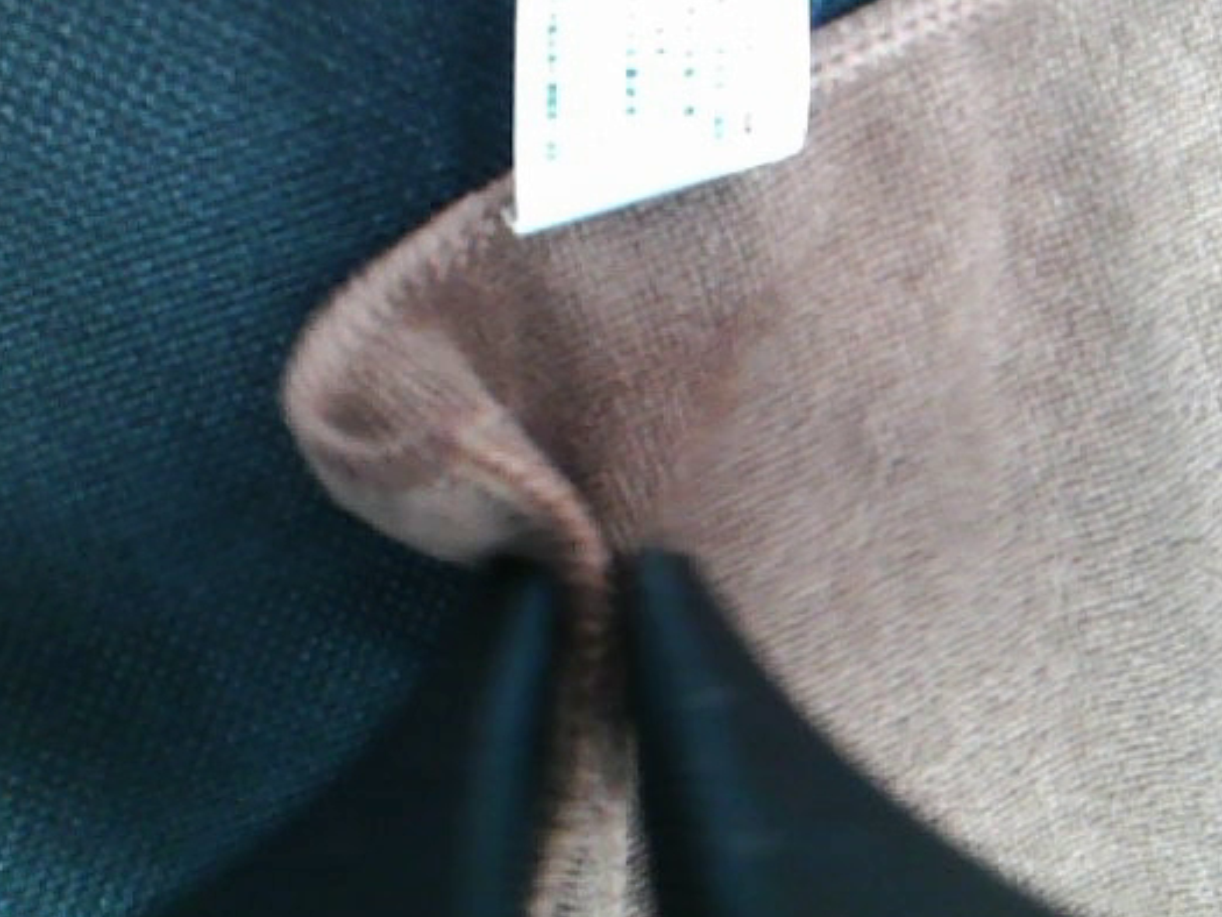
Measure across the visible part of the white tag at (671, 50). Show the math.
Real size ≈ 2.8 cm
Edges: (517, 50), (808, 50)
Apparent size = 808 - 517 = 291 px
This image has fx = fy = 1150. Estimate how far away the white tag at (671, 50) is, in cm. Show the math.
Distance from the camera = focal length * real size / apparent size = 1150 * 2.8 / 291 = 11.1 cm
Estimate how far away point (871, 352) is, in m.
0.124
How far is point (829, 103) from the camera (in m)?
0.120
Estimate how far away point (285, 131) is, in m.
0.112
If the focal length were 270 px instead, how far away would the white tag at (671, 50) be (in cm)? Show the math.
Distance from the camera = focal length * real size / apparent size = 270 * 2.8 / 291 = 2.6 cm
